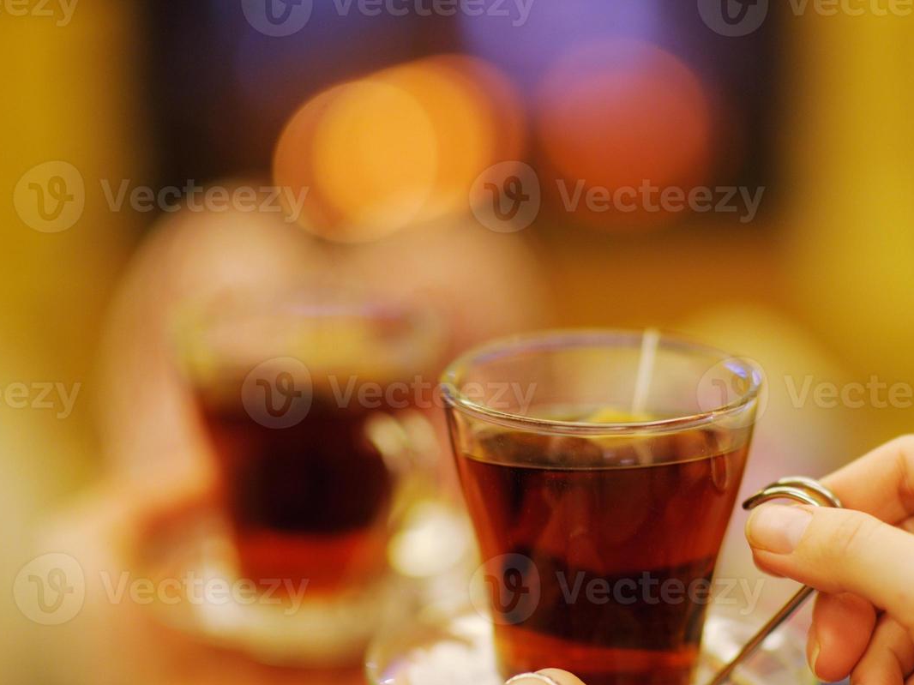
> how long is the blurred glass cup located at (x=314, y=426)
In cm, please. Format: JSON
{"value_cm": 9.6}
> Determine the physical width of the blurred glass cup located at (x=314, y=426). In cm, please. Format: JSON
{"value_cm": 6.7}
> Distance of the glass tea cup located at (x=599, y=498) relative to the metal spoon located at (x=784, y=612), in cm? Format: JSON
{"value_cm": 5.1}
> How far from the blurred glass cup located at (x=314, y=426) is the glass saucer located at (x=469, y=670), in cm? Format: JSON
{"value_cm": 11.3}
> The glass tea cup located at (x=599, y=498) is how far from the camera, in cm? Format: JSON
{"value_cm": 37.2}
